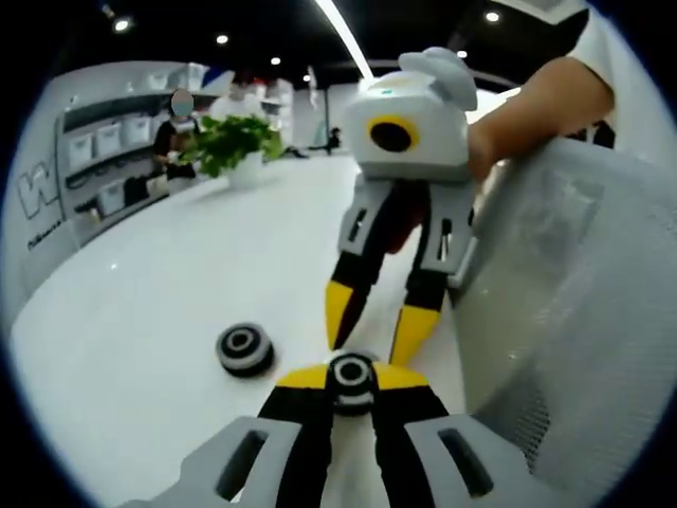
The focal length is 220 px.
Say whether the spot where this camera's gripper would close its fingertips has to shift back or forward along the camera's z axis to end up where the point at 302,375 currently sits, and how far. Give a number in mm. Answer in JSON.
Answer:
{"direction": "back", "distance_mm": 25}

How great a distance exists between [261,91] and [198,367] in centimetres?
396.3

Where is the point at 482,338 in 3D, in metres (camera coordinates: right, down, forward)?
(0.124, 0.071, 0.167)

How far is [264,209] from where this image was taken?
48.0 cm

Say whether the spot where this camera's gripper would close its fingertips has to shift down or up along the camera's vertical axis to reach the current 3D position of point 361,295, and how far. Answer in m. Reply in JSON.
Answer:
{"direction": "up", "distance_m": 0.034}

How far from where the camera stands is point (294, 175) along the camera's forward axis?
35.44 inches

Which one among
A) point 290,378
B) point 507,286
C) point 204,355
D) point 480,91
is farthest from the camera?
point 480,91

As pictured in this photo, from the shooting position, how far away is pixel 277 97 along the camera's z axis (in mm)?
3309

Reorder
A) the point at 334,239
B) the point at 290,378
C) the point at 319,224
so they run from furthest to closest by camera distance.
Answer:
the point at 319,224 > the point at 334,239 > the point at 290,378

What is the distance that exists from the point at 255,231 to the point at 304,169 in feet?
2.564

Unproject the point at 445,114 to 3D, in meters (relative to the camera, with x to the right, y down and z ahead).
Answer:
(0.051, -0.074, 0.089)

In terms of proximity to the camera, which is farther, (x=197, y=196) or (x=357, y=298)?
(x=197, y=196)

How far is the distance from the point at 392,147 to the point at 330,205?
1.201 feet

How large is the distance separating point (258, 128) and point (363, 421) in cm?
80.8

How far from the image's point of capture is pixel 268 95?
3.187 metres

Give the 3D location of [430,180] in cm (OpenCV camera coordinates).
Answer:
(5.6, -5.3, 13.6)

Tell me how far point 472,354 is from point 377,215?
0.148 metres

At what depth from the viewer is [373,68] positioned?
3586mm

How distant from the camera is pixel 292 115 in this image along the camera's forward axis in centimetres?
431.9

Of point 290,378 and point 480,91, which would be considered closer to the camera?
point 290,378

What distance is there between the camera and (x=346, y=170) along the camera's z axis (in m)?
0.947

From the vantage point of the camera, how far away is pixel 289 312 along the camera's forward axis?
19.5 cm

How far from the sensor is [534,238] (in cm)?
15.1

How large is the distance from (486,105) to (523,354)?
18.776ft

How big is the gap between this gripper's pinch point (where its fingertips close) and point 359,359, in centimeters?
1.6

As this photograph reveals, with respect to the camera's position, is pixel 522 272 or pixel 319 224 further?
pixel 319 224

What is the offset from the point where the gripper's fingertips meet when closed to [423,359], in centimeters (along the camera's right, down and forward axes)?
(5.4, 1.5, 3.2)
